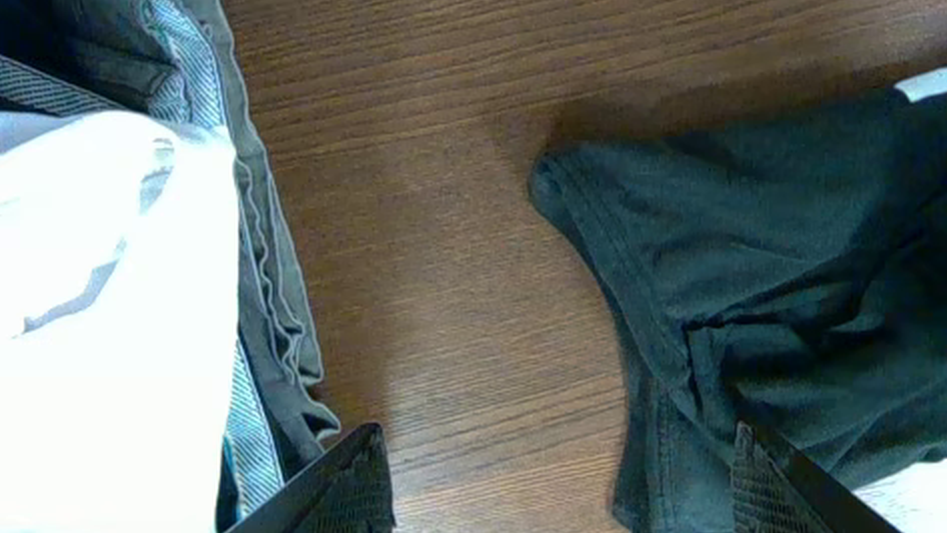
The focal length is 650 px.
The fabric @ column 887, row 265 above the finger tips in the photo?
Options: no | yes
yes
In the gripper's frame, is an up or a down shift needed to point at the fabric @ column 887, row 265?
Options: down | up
down
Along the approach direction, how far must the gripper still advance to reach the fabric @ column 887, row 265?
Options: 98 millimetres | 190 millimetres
190 millimetres
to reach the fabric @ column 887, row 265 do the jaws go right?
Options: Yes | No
Yes
